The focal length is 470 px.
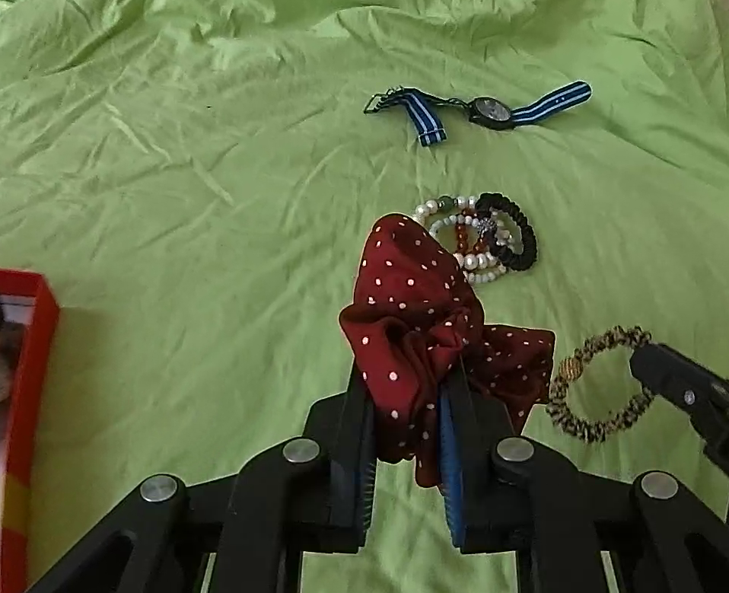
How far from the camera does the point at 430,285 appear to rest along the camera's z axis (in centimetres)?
11.7

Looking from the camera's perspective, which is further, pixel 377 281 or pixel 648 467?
pixel 648 467

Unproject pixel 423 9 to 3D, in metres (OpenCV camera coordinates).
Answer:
(0.056, -0.293, 0.413)

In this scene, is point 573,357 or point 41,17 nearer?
point 573,357

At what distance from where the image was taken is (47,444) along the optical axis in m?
0.194

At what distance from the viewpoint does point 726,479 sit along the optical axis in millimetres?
217

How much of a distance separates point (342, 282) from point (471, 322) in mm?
164

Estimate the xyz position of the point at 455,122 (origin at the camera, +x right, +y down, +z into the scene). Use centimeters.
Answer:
(7.9, -15.3, 38.7)

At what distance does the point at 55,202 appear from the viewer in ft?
0.908

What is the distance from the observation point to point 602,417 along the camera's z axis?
0.246 meters

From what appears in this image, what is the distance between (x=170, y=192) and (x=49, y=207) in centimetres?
9.5

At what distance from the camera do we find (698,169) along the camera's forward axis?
37.1 cm

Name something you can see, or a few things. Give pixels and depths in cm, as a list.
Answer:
- red-rimmed white tray (32, 384): 19.7 cm
- blue-striped watch (488, 107): 40.1 cm

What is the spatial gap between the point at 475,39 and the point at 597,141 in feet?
0.544

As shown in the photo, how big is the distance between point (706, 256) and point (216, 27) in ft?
1.708

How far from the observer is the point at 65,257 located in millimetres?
256

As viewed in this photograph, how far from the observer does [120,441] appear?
0.671ft

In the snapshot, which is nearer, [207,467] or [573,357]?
[207,467]
